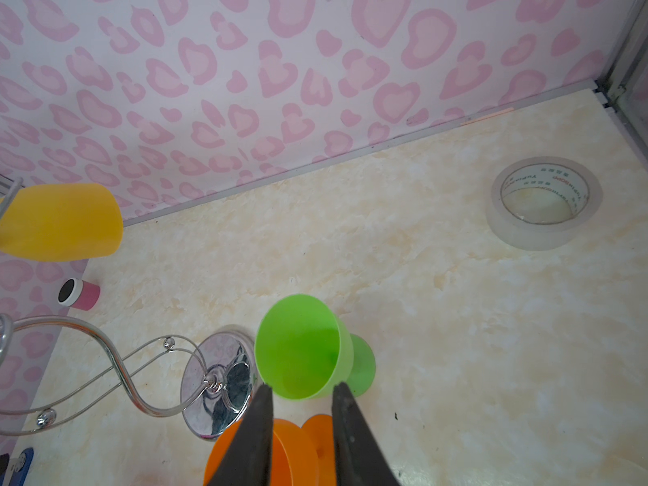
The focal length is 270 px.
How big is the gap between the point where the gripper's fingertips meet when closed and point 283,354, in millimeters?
191

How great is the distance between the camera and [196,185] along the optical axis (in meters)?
0.634

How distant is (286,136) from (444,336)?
1.350 ft

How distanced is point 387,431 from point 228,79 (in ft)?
1.705

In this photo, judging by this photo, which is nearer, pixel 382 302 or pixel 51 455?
pixel 382 302

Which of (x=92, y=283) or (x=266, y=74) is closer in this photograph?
(x=266, y=74)

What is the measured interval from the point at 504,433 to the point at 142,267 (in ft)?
2.308

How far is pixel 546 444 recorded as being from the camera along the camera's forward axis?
0.931 feet

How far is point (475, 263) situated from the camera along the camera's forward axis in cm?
37.5

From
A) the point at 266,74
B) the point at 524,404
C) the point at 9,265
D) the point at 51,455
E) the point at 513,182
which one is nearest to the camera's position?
the point at 524,404

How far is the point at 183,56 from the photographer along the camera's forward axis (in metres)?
0.396

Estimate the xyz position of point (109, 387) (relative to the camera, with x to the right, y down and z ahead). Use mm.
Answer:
(-420, 266, 493)

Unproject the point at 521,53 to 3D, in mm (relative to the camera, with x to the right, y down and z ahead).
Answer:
(278, -252, 416)

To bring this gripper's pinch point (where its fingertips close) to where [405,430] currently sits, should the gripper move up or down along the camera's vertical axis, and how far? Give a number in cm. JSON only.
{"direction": "down", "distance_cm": 15.1}

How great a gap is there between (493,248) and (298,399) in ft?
1.007

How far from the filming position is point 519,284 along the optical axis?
350 millimetres

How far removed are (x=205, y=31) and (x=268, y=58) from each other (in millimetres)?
92

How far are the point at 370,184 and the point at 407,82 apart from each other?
0.514ft

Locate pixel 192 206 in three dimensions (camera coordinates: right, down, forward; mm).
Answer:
(-330, -85, 651)

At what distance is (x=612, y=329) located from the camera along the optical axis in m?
0.306

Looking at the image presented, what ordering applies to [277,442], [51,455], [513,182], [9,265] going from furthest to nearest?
[9,265] → [51,455] → [513,182] → [277,442]

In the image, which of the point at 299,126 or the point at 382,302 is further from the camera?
the point at 299,126

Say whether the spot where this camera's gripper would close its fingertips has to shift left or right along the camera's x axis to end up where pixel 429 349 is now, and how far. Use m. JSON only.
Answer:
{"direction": "right", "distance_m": 0.138}

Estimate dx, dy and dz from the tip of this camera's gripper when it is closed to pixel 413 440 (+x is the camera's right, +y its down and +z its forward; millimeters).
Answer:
(109, 158, 223)

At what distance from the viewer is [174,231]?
24.57 inches

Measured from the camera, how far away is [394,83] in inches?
17.48

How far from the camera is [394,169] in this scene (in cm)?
48.0
